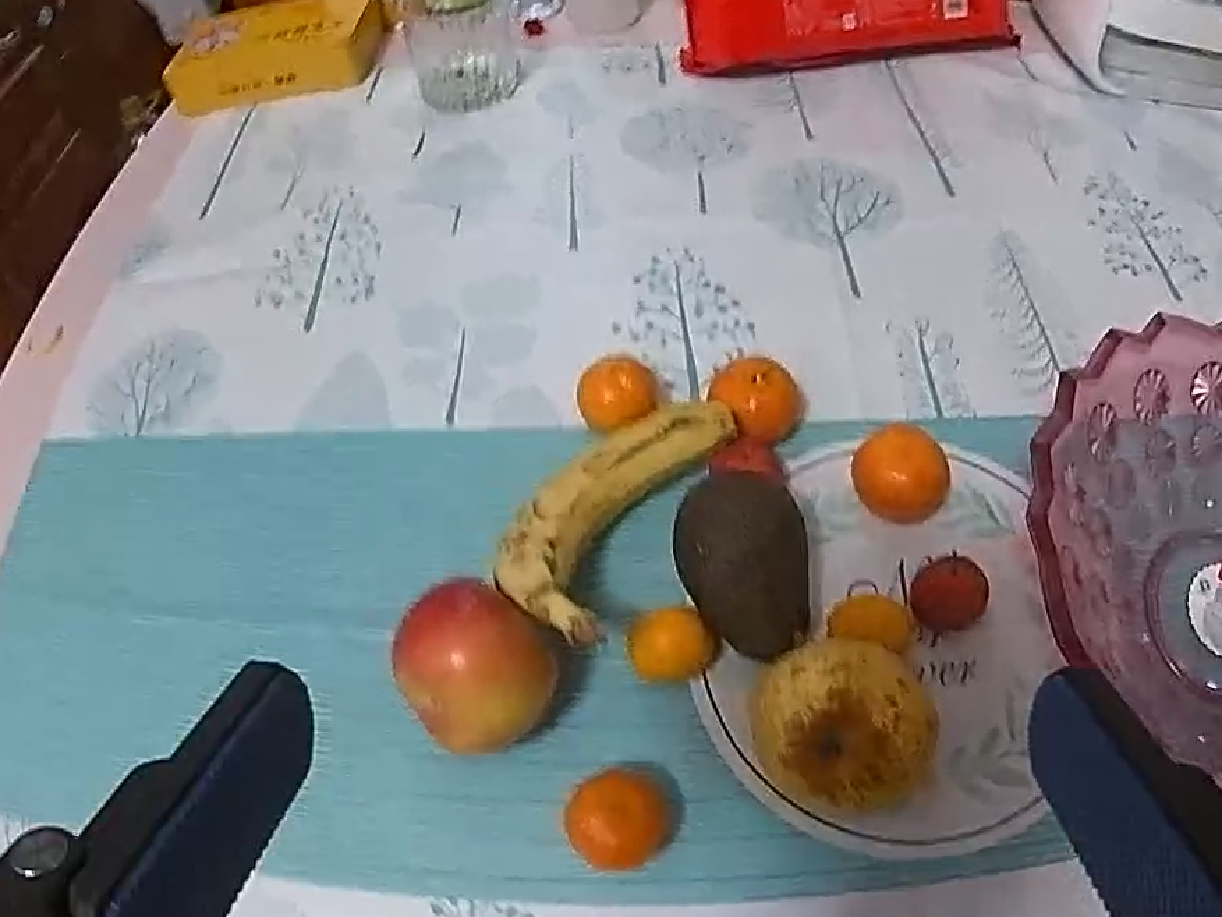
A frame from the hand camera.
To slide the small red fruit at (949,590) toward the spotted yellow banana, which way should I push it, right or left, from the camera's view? Left
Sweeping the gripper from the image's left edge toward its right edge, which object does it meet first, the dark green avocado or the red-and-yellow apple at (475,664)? The red-and-yellow apple
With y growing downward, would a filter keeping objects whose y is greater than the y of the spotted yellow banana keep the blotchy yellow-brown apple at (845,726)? Yes
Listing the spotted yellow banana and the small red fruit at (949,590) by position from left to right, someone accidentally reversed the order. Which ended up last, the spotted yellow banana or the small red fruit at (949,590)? The spotted yellow banana
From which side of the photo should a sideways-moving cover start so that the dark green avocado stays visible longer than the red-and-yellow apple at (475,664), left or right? Left
